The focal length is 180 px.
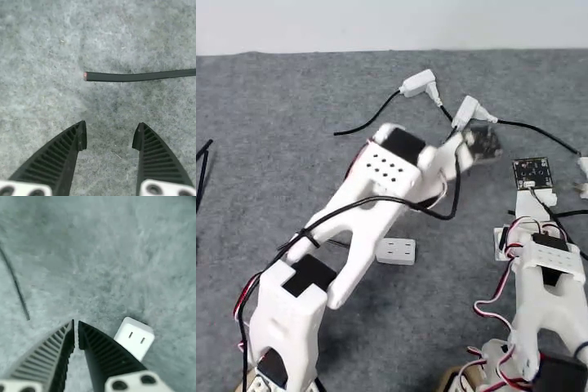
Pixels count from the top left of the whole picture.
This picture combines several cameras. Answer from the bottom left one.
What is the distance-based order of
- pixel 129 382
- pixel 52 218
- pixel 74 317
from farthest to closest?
pixel 74 317 → pixel 52 218 → pixel 129 382

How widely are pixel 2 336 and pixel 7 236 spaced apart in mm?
111

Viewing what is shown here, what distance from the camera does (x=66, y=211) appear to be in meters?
0.152

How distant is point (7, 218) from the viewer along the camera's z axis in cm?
15.8

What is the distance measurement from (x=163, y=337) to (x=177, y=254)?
0.082 meters

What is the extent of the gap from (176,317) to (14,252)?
0.164 meters

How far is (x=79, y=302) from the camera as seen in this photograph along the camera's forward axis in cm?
18.1

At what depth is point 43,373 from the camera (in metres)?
0.079

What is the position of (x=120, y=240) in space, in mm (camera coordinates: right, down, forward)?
(19, -46, 157)

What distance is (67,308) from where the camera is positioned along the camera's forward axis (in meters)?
0.184

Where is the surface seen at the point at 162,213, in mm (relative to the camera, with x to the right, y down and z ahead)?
(51, -63, 147)

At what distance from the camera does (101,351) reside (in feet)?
0.315

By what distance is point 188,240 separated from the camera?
153 millimetres

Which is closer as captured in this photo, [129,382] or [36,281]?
[129,382]

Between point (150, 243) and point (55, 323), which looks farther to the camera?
point (55, 323)

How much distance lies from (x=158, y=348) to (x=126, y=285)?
7.6 centimetres

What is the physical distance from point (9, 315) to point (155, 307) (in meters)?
0.150

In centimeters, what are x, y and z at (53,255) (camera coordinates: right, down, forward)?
(-4.0, -3.5, 16.7)

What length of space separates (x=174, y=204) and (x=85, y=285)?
9.9 cm

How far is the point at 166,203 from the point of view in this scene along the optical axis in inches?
5.69

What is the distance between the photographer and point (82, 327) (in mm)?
120

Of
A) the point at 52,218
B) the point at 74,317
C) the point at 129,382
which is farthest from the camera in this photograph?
the point at 74,317
